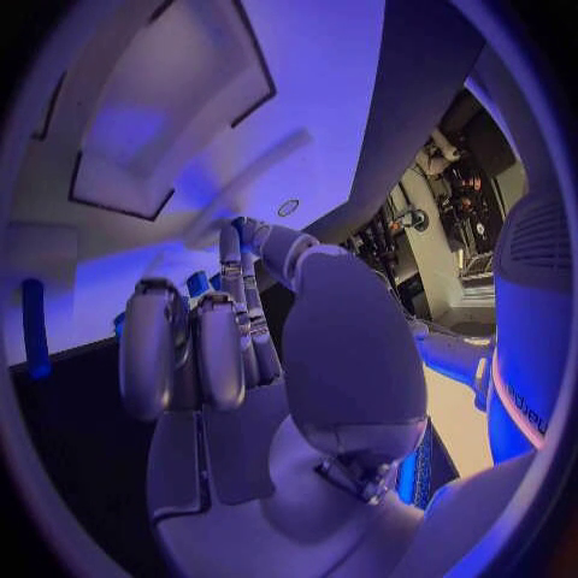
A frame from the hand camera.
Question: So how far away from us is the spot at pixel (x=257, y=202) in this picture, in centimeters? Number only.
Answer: 12.3

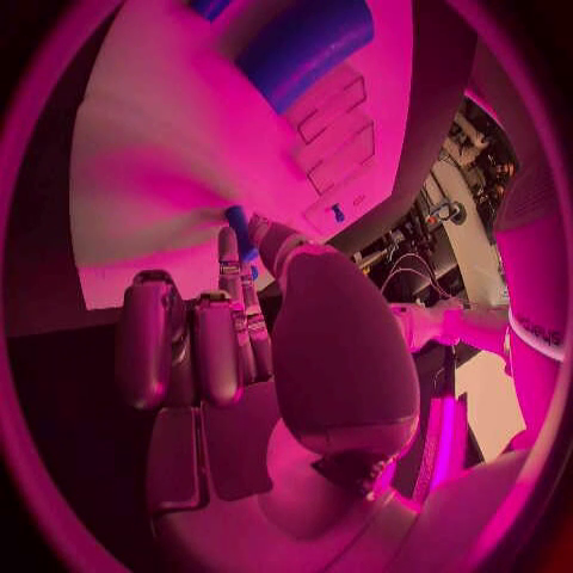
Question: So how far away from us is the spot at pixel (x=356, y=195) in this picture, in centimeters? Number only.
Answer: 22.0

